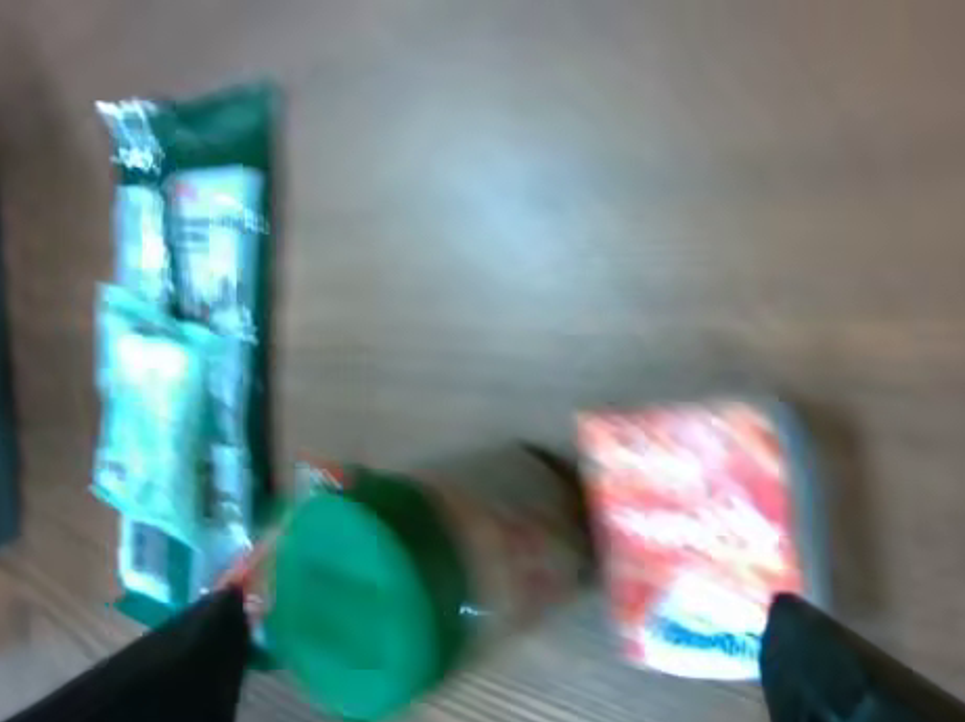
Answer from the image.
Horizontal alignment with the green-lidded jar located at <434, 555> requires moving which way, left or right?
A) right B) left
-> B
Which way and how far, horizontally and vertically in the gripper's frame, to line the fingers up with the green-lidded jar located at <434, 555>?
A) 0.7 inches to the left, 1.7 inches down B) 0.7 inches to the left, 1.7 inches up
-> A
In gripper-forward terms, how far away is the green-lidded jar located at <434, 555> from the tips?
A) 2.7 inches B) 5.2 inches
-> A
